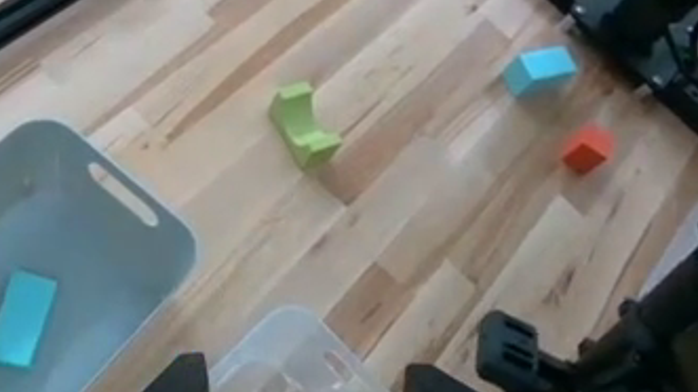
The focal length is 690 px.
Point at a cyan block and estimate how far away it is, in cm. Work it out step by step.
Position in the image: (540, 70)
Edges: (505, 78), (575, 62)
Size in the image = √((575 - 505)² + (78 - 62)²) = 72 px
Actual size ≈ 6.9 cm
Distance = focal length × actual size / size in the image = 690 × 6.9 / 72 = 66.1 cm
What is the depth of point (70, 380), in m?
0.45
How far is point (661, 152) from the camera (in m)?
0.70
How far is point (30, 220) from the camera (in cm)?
47.4
